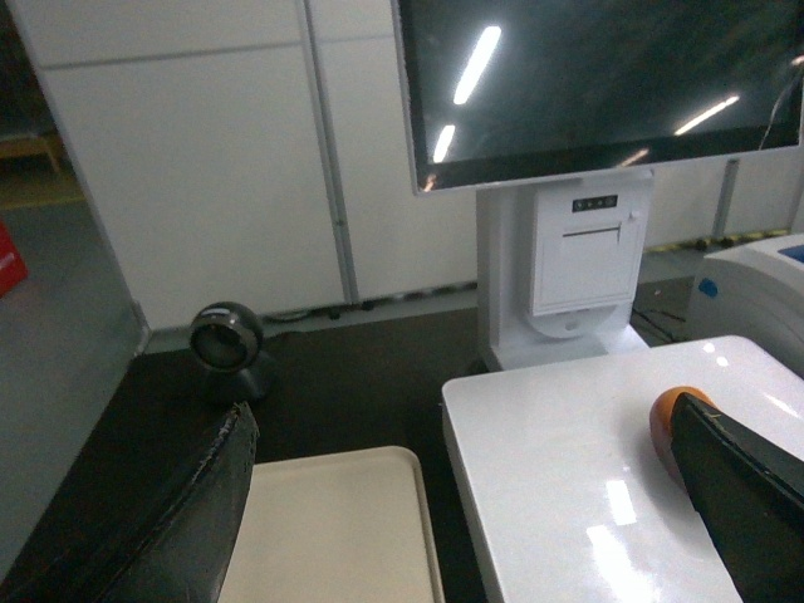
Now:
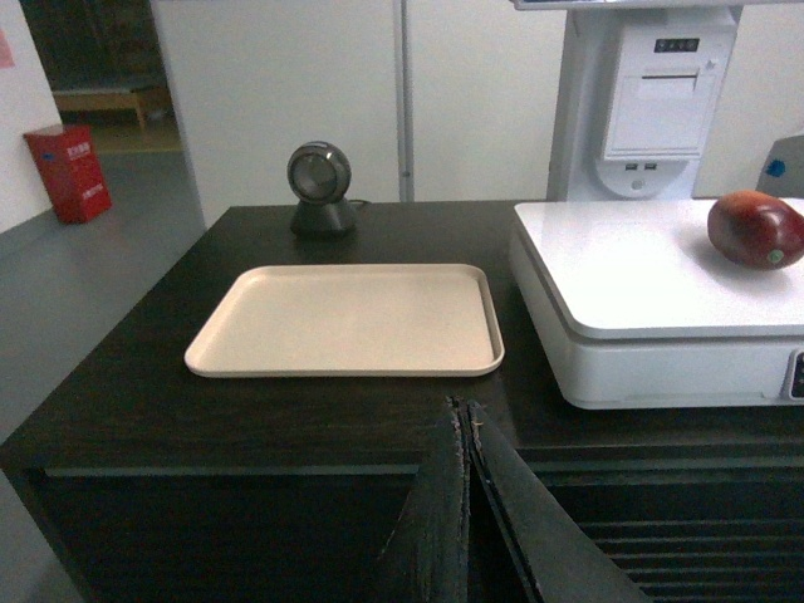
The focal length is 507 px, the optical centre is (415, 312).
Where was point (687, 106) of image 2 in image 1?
[613, 256]
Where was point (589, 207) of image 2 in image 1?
[523, 383]
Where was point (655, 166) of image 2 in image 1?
[587, 309]
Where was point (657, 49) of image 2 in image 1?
[575, 209]
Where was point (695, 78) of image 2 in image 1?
[618, 230]
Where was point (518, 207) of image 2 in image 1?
[446, 388]
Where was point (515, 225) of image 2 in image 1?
[446, 412]
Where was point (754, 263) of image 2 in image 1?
hidden
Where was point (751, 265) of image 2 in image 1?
hidden
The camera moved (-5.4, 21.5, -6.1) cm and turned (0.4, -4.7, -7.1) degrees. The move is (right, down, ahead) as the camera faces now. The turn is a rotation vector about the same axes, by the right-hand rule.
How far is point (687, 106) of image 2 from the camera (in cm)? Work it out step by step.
In image 1: (613, 256)
Lens distortion: small
With the camera's turn undone = (613, 256) rotated by (-0.4, 4.7, 7.1) degrees = (668, 286)
Parallax in y = 286 - 106 = 180 px
Pixels from centre = 286 - 312 = -26 px
Depth = (focal length · move down - pixels from centre · move ahead) / parallax = (507 · 21.5 - (-26) · (-6.1)) / 180 = (10900.5 - 158.6) / 180 = 10741.9 / 180 = 59.7 cm
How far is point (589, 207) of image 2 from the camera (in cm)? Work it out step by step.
In image 1: (523, 383)
Lens distortion: small
With the camera's turn undone = (523, 383) rotated by (-0.4, 4.7, 7.1) degrees = (557, 404)
Parallax in y = 404 - 207 = 197 px
Pixels from centre = 404 - 312 = 92 px
Depth = (focal length · move down - pixels from centre · move ahead) / parallax = (507 · 21.5 - 92 · (-6.1)) / 197 = (10900.5 - (-561.2)) / 197 = 11461.7 / 197 = 58.2 cm
